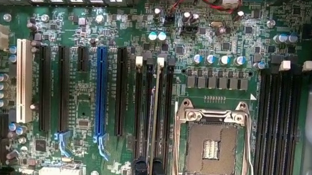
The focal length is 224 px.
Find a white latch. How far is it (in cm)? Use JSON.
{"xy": [161, 61], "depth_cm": 21.0}
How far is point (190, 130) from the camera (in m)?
0.23
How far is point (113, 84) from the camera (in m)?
0.23
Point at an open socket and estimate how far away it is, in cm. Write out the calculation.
Pixel: (210, 150)
Edges: (174, 143), (250, 147)
Size in pixels = √((250 − 174)² + (147 − 143)²) = 76 px
Real size ≈ 7.5 cm
Depth = focal length × real size / size in pixels = 224 × 7.5 / 76 = 22.1 cm
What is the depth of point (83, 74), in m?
0.24
